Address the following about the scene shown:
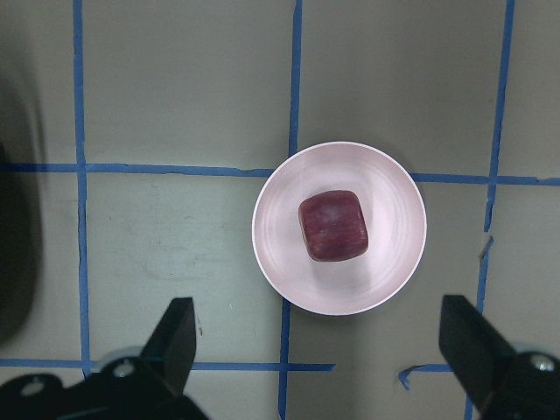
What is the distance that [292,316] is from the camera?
1.615ft

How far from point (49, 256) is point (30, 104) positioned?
171 millimetres

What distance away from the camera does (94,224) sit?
1.531ft

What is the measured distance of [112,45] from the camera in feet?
1.45

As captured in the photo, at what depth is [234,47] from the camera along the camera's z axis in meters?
0.45

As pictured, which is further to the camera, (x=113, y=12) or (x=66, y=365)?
(x=66, y=365)

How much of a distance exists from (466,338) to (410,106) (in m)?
0.39

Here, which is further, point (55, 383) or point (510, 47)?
point (510, 47)

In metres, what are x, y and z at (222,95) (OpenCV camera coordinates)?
(-0.071, -0.125, 0.454)

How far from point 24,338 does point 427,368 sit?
1.600ft

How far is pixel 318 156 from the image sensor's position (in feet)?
1.48

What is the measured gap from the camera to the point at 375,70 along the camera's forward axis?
0.46 meters

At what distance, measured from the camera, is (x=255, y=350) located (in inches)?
19.53

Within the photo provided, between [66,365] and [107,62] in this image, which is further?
[66,365]

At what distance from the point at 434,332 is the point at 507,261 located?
12.4 centimetres

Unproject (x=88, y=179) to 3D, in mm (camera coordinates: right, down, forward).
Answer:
(-223, -32, 460)

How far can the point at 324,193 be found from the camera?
0.42m

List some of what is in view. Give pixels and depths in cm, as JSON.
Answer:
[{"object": "wide pale pink plate", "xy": [394, 254], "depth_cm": 47.6}, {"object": "dark red apple", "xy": [332, 225], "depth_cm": 39.6}]
